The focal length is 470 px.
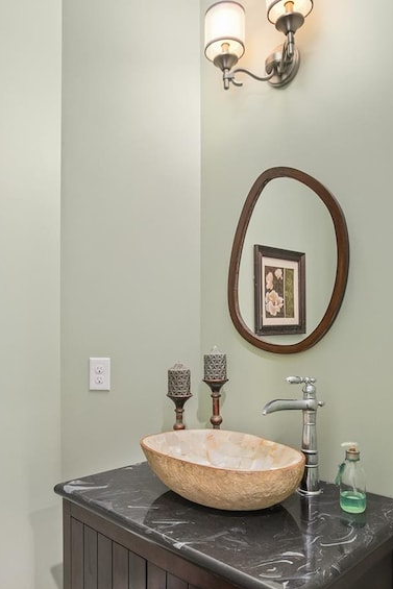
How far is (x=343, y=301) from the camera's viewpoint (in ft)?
4.48

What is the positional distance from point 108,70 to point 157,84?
7.5 inches

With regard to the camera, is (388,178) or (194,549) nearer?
(194,549)

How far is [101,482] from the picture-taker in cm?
131

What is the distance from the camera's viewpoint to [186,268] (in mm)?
1782

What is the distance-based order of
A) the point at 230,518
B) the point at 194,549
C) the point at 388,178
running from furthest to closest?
the point at 388,178
the point at 230,518
the point at 194,549

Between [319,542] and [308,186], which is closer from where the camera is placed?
[319,542]

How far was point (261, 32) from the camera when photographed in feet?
5.37

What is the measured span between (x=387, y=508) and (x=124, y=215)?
1.26 meters

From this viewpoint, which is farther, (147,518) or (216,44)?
(216,44)

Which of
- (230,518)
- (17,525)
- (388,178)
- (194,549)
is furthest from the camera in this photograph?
(17,525)

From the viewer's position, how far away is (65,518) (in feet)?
4.19

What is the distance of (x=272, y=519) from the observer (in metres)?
1.07

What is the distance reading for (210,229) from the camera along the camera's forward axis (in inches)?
69.9

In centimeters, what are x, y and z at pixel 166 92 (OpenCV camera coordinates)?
(-12, -75, 181)

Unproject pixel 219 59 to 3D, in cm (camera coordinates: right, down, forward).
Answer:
(7, -76, 160)

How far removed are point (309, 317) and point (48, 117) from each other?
1.19 metres

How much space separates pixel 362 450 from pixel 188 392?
574 mm

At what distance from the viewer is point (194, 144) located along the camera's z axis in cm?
183

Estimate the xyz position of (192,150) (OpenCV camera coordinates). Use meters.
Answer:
(-0.02, -0.54, 1.83)

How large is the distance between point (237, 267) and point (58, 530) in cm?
119

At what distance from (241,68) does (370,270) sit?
850mm

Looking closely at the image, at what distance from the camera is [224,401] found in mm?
1665
